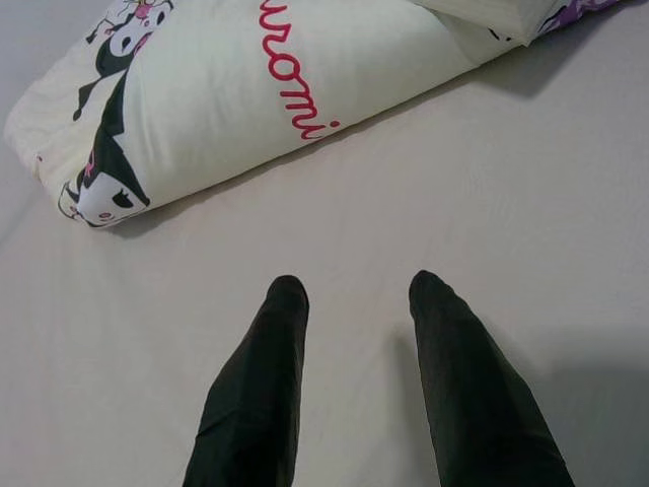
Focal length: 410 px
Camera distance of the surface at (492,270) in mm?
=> 198 mm
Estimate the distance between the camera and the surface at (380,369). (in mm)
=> 206 mm
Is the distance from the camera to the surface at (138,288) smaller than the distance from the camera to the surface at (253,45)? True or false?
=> false
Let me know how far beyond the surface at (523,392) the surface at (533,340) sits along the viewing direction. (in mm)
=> 107 mm
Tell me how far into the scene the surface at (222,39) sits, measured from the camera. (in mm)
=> 276 mm
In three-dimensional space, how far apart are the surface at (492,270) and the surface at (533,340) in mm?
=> 38 mm
